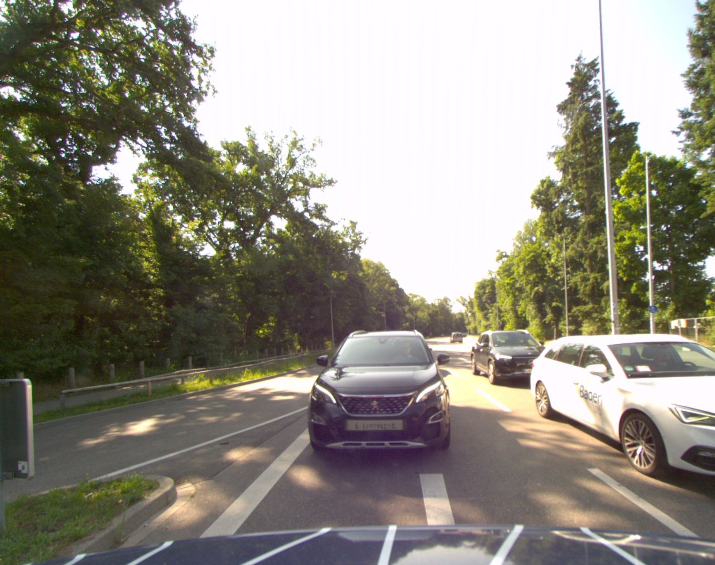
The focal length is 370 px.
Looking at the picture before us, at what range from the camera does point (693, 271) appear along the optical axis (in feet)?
87.8

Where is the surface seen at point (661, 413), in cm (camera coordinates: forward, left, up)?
(320, -295, -125)

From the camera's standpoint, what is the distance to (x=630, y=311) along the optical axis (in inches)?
1214

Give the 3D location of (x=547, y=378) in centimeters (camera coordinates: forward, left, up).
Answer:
(584, -321, -159)

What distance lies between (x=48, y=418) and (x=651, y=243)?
33629 millimetres

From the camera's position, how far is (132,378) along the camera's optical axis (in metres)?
18.0

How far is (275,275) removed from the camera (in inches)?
1233

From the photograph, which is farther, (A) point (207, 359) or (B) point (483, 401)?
(A) point (207, 359)

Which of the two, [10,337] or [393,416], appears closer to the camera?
[393,416]

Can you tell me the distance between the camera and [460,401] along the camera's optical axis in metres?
8.50

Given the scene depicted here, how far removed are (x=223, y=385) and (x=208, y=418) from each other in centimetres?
577

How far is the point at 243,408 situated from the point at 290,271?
25.8 metres

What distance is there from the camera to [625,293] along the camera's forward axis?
33.0m

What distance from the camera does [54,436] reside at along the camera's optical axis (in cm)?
811

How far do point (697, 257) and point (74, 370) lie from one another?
39.4 meters

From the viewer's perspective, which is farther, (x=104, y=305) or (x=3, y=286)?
(x=104, y=305)

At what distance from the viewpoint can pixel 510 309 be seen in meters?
65.0

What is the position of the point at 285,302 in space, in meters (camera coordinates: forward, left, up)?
(33.01, 5.96, -1.91)

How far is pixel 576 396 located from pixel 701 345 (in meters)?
25.3

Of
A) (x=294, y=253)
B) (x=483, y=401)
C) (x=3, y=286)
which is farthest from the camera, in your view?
(x=294, y=253)

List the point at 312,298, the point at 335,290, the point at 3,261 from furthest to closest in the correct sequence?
the point at 312,298 → the point at 335,290 → the point at 3,261

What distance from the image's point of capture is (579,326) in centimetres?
4072

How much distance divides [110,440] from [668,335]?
3807cm
